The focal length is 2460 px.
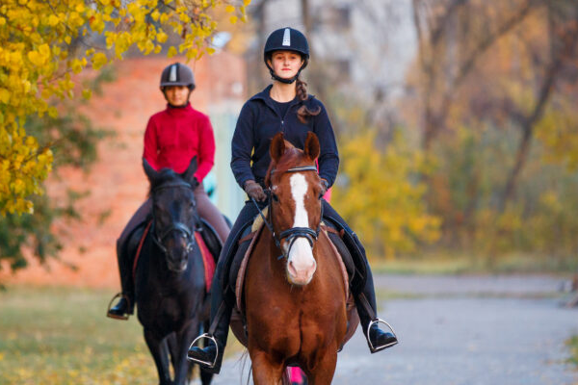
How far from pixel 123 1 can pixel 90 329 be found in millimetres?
23652

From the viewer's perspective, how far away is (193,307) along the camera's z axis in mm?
20289

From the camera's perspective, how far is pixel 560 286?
58205 mm

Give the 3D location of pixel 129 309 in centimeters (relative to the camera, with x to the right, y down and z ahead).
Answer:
(-138, 101, 2117)

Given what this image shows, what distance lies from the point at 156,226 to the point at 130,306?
176cm

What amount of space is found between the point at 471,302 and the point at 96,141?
12.2m

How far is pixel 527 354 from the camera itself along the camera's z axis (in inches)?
1323

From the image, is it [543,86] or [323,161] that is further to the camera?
[543,86]

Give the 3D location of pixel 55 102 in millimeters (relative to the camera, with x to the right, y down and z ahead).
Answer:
(-4209, -1623, 44255)

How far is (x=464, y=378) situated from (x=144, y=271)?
9.39m

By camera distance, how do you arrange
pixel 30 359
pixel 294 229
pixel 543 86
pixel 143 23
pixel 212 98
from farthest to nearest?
pixel 543 86, pixel 212 98, pixel 30 359, pixel 143 23, pixel 294 229

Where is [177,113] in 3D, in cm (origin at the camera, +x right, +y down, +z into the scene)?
(-96, -68, 2110)

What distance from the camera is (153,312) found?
20.2m

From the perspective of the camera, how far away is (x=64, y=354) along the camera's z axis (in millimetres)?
36601

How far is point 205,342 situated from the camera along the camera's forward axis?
15510 mm

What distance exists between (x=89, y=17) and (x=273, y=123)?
4.24 meters

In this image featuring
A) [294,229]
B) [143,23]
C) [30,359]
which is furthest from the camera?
[30,359]

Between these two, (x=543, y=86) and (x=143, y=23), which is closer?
(x=143, y=23)

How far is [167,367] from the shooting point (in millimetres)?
20417

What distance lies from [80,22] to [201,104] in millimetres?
40749

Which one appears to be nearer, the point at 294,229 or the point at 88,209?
the point at 294,229

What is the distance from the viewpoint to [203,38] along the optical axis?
20.5 m

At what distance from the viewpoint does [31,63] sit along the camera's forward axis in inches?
739
